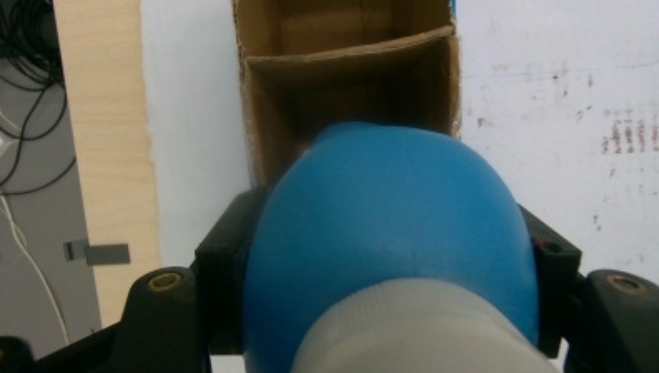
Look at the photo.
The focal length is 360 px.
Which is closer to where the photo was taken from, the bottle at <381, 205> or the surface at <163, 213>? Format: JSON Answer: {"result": "bottle at <381, 205>"}
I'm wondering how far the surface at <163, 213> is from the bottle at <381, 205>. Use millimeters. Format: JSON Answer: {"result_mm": 338}
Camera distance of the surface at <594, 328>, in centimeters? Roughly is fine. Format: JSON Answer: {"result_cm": 6}
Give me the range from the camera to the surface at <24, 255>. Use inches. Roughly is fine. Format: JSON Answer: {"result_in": 41}
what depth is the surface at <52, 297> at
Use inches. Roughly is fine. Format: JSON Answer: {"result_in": 41}
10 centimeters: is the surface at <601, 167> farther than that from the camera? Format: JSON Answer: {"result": true}
